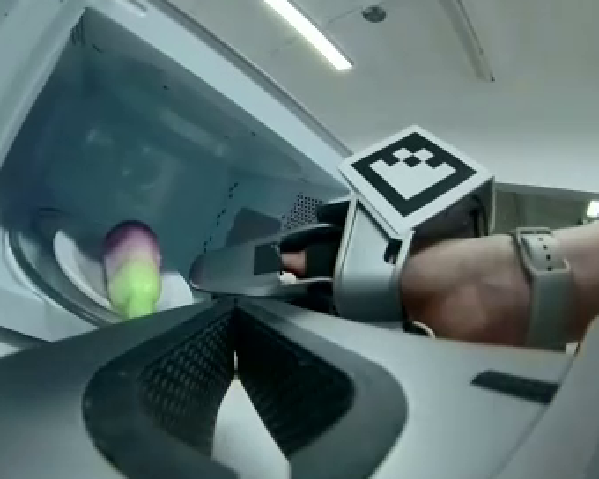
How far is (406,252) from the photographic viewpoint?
12.2 cm

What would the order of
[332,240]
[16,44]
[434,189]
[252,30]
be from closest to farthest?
[16,44]
[434,189]
[332,240]
[252,30]

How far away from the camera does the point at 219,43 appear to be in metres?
0.14

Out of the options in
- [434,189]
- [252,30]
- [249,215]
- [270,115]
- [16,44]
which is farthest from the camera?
[252,30]

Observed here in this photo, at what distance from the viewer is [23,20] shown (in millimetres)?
46

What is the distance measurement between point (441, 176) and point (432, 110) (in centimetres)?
362.5

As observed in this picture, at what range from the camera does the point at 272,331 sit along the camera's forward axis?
9.1 centimetres

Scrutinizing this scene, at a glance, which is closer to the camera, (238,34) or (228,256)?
(228,256)

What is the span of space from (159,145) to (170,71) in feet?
0.80

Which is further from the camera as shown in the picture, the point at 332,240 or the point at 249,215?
the point at 249,215

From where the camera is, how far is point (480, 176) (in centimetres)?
13.1

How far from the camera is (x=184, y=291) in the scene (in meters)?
0.23

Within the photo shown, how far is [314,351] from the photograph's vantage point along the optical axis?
7.8 cm

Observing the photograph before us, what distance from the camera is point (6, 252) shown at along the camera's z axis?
0.386ft

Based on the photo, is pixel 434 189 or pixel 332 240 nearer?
pixel 434 189

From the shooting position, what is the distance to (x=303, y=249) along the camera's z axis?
16.2 centimetres

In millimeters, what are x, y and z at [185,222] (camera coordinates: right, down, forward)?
(-186, -22, 415)

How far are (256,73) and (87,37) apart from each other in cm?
13.0

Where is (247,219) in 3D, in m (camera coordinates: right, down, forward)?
(-0.075, -0.028, 0.385)

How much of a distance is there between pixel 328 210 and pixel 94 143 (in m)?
0.34

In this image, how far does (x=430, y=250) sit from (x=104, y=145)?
1.295 ft

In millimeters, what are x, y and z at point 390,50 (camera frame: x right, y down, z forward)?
(1214, -2164, 2695)

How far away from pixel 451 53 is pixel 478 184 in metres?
3.45
